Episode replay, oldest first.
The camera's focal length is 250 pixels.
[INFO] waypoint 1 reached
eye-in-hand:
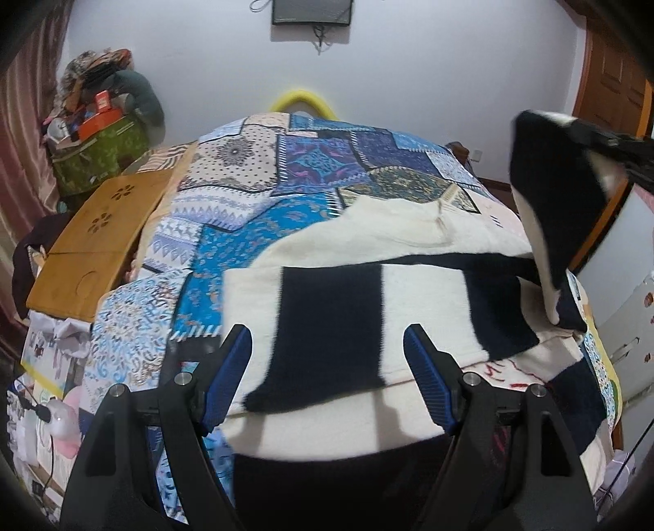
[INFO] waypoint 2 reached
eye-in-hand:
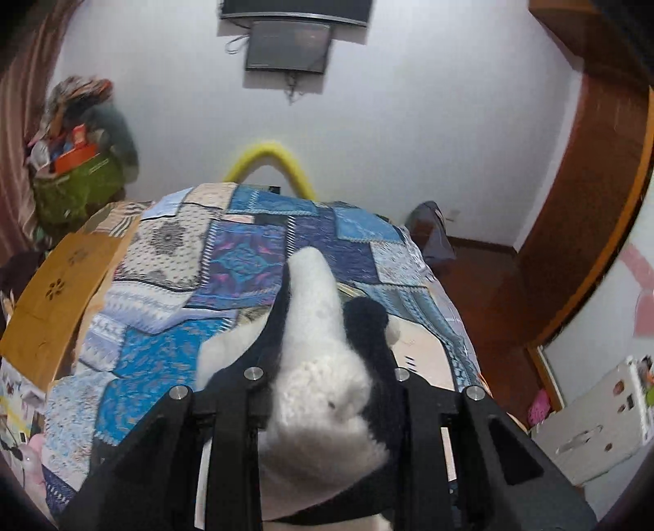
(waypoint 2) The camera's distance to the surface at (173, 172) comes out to 1238 mm.
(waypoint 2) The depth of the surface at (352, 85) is 1058 mm.
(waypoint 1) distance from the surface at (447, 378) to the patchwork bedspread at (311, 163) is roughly 536 mm
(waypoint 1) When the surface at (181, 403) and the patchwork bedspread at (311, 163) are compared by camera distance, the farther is the patchwork bedspread at (311, 163).
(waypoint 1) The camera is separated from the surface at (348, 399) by 163 mm.
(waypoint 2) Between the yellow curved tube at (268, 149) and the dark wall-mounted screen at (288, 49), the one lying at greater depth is the yellow curved tube.
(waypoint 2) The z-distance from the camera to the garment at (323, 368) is 85 mm.
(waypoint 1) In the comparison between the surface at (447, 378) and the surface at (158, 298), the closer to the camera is the surface at (447, 378).
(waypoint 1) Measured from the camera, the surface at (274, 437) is 142 mm away.
